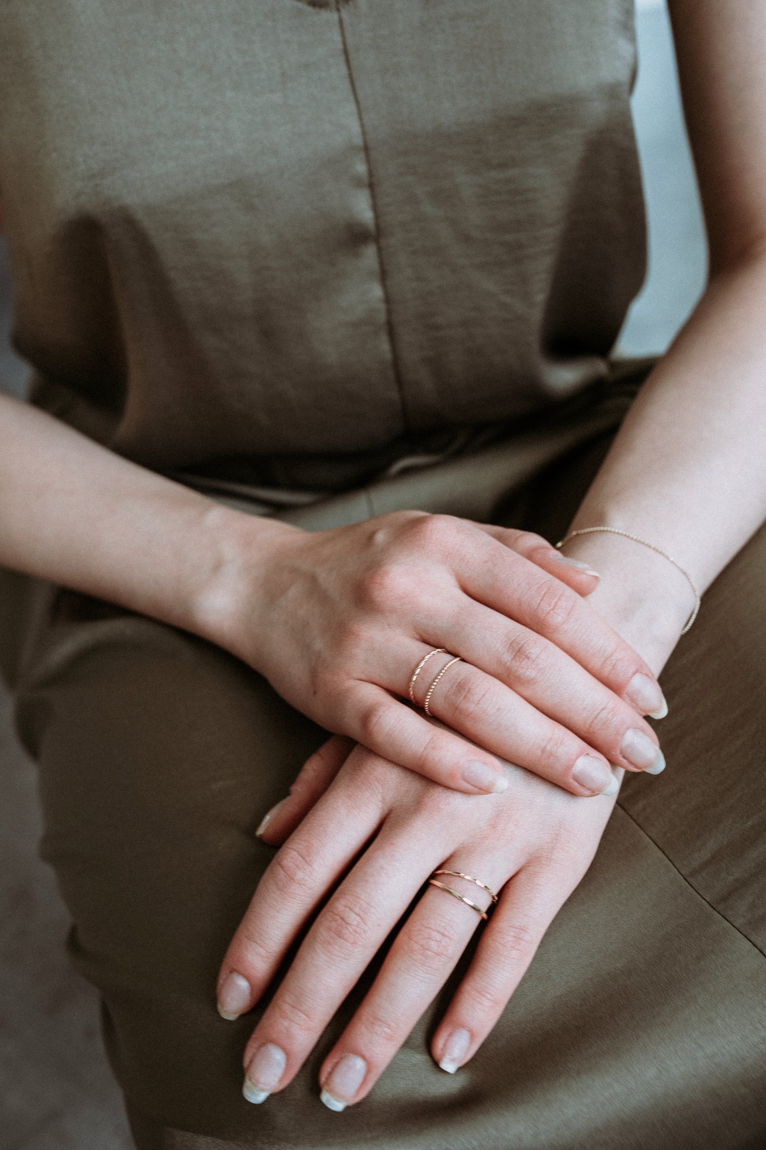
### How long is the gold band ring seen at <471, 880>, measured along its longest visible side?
0.019 m

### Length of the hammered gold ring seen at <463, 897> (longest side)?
0.019 m

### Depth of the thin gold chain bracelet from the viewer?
0.384 m

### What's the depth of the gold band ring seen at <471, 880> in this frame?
0.331 m

